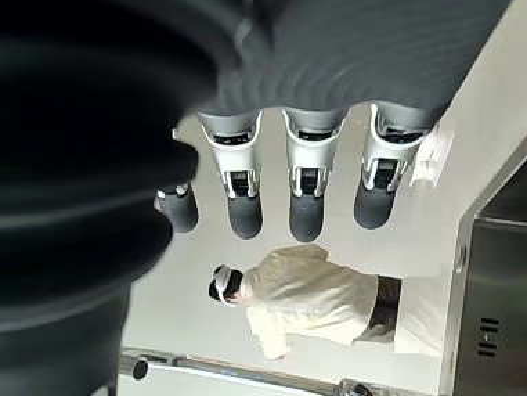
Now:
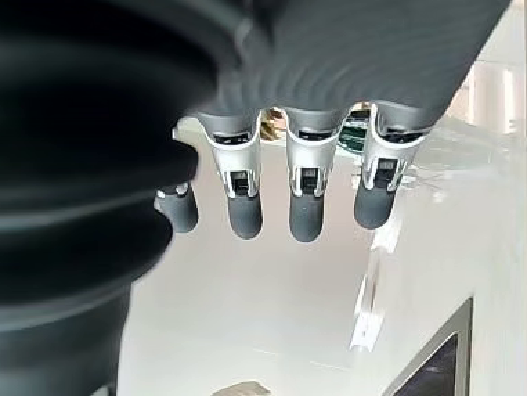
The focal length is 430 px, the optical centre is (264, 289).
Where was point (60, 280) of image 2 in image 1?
on the gripper
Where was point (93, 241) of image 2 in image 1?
on the gripper
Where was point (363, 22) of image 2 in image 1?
on the gripper
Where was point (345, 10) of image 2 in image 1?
on the gripper
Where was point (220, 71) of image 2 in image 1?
on the gripper
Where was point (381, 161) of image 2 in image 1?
on the gripper
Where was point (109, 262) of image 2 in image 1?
on the gripper
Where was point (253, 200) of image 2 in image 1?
on the gripper
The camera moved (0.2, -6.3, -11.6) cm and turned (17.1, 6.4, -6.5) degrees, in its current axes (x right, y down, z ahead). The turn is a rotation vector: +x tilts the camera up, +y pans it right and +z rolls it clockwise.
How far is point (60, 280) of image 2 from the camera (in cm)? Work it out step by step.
In image 1: it moves with the camera, so can't triangulate
Depth by eye ≈ 4.8 cm
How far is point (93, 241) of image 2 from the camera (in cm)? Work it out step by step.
In image 1: it moves with the camera, so can't triangulate
Depth by eye ≈ 5.1 cm
